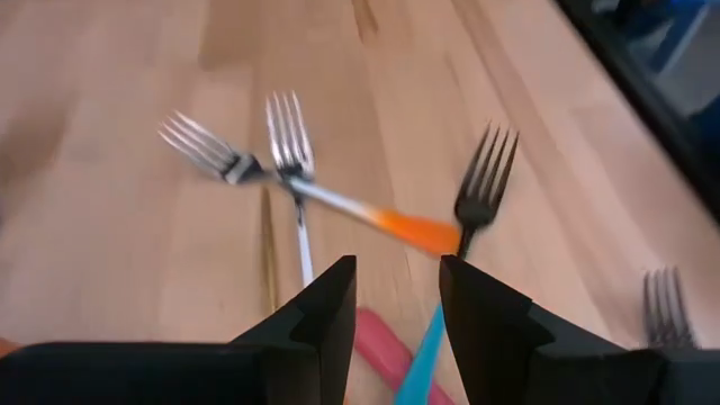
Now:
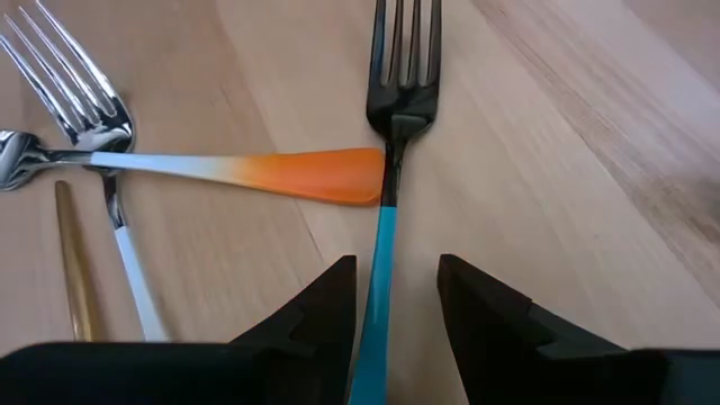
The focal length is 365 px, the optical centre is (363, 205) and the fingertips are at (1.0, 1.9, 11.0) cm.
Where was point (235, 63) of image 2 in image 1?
[382, 149]
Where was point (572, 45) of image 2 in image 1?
[585, 212]
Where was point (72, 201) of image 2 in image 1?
[269, 202]
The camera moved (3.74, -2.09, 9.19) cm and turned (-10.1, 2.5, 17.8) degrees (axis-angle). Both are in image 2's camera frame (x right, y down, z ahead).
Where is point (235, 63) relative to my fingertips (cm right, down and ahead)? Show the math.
Match in image 1: (382, 149)
Lens distortion: small
Corrected for the turn = (382, 149) rotated by (10.1, -2.5, -17.8) degrees = (338, 81)
Parallax in x = 338 - 235 = 103 px
Pixels from centre = 338 - 363 = -25 px
Depth = (focal length * move right - pixels from centre * move ahead) / parallax = (365 * 3.74 - (-25) * 9.19) / 103 = (1365.1 - (-229.75)) / 103 = 1594.85 / 103 = 15.5 cm
Right of the camera = (x - centre x) * depth / focal length = (235 - 363) * 15.5 / 365 = -5.4 cm
Down from the camera = (y - centre y) * depth / focal length = (63 - 205) * 15.5 / 365 = -6.0 cm
Offset = (right, down, depth) - fingertips = (-5.4, -6.0, 15.5) - (1.0, 1.9, 11.0) = (-6.4, -7.9, 4.5) cm
Between the fingers? no
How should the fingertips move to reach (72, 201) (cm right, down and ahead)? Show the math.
Match in image 1: (269, 202)
Lens distortion: small
Corrected for the turn = (269, 202) rotated by (10.1, -2.5, -17.8) degrees = (245, 170)
Parallax in x = 245 - 72 = 173 px
Pixels from centre = 245 - 363 = -118 px
Depth = (focal length * move right - pixels from centre * move ahead) / parallax = (365 * 3.74 - (-118) * 9.19) / 173 = (1365.1 - (-1084.42)) / 173 = 2449.52 / 173 = 14.2 cm
Right of the camera ≈ -11.5 cm
Down from the camera ≈ -0.2 cm
Offset = (right, down, depth) - fingertips = (-11.5, -0.2, 14.2) - (1.0, 1.9, 11.0) = (-12.5, -2.1, 3.2) cm
Between the fingers? no
